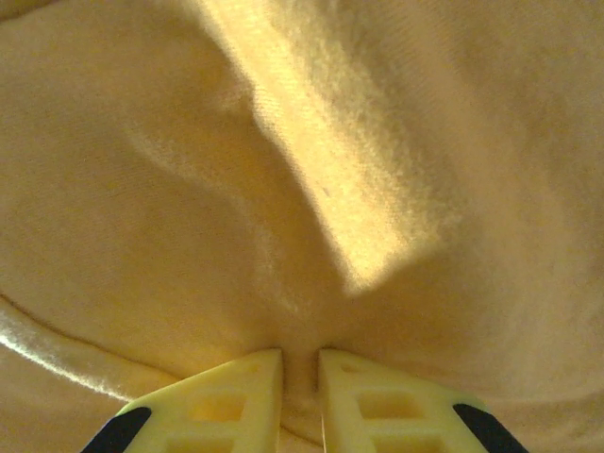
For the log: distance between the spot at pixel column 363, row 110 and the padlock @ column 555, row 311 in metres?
I don't see the padlock anywhere in the frame.
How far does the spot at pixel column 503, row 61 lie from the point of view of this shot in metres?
0.068m.
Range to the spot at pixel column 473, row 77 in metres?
0.068m.
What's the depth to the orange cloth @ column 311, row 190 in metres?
0.080m.
